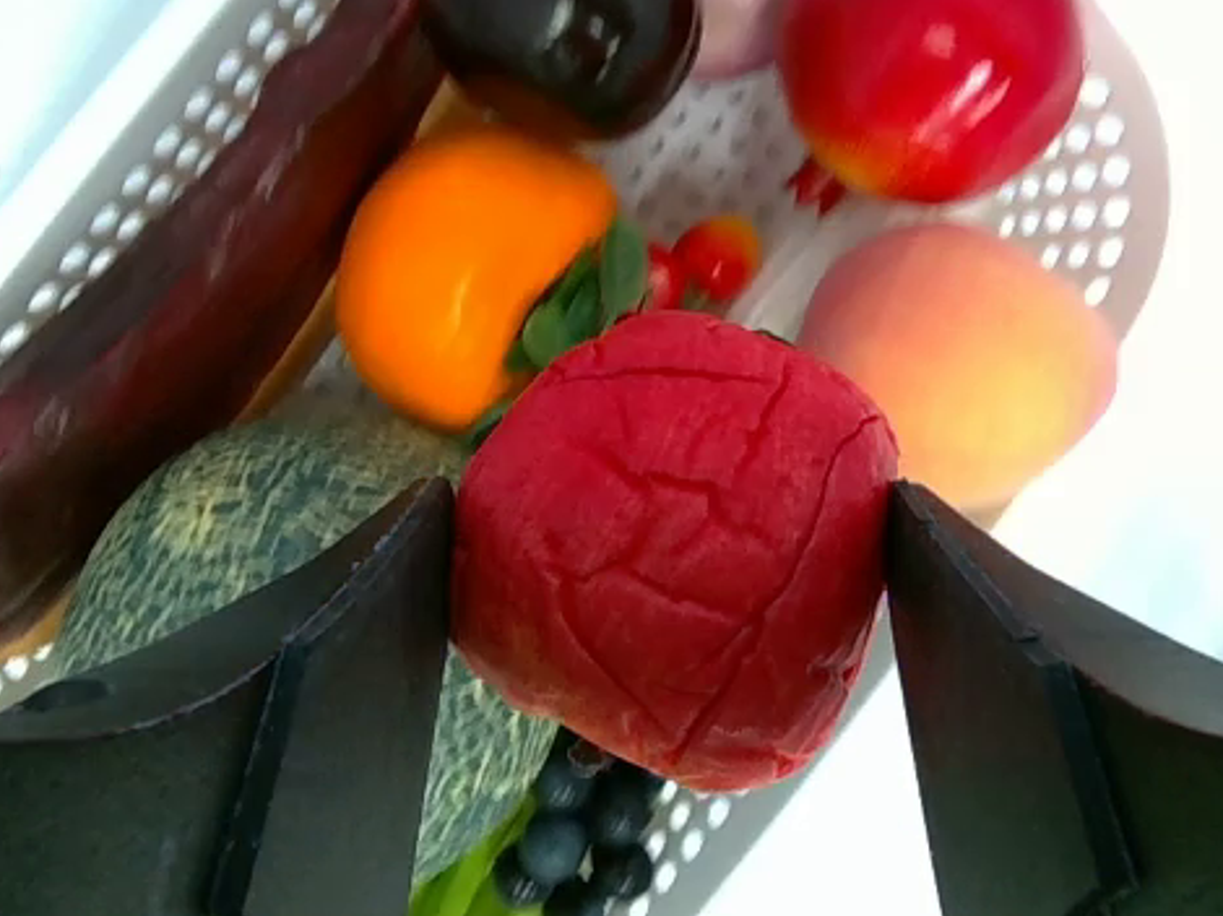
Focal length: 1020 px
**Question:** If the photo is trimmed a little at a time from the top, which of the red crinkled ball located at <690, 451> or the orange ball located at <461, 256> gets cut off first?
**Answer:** The orange ball

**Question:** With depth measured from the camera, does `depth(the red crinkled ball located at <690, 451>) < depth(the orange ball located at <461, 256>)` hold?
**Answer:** Yes

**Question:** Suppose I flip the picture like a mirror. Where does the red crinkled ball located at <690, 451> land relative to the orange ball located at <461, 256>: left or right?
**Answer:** Left

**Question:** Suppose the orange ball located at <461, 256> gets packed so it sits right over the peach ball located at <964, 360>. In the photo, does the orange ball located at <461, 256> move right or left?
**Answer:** Right

